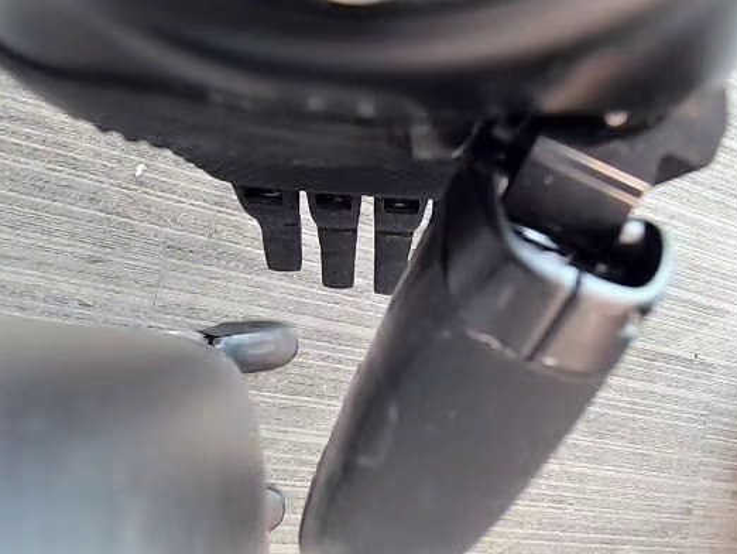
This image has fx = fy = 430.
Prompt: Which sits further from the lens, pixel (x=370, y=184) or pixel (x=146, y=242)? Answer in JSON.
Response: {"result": "pixel (x=146, y=242)"}

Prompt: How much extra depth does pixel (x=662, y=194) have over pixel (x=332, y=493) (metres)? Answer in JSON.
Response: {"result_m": 0.702}

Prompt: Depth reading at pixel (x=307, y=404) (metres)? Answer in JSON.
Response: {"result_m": 0.636}

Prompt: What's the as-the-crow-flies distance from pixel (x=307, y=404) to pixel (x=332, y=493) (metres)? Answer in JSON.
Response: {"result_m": 0.586}

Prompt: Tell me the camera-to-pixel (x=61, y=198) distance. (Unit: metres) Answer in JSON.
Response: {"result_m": 0.589}

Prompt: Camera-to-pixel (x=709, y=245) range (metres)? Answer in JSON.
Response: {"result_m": 0.793}

